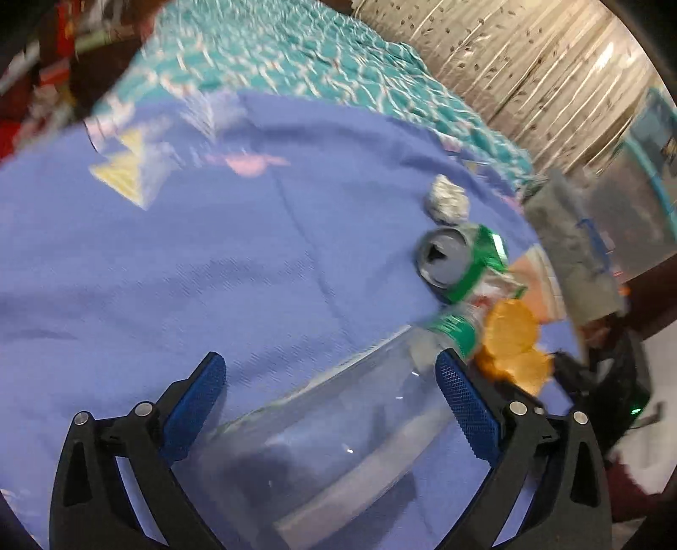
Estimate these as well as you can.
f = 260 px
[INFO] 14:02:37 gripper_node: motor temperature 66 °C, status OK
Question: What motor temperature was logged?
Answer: The logged motor temperature was 66 °C.

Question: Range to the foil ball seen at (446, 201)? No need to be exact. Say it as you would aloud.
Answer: Twenty-nine centimetres

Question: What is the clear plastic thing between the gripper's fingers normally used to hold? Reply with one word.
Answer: Drinks

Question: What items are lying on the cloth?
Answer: Clear plastic bottle, crushed can, crumpled ball, orange pieces

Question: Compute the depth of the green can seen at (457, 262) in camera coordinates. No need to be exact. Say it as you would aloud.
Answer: Twenty-one centimetres

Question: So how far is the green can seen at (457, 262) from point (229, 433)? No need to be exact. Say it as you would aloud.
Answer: Twenty-one centimetres

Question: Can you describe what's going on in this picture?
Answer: A black gripper with blue pads is held open over a bed-like surface covered with a blue-purple cloth. A few pieces of what looks like rubbish lie in front of it, with a teal patterned fabric behind them. Clear plastic containers can be seen off to the right.

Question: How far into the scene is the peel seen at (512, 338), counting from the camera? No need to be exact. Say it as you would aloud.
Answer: Nineteen centimetres

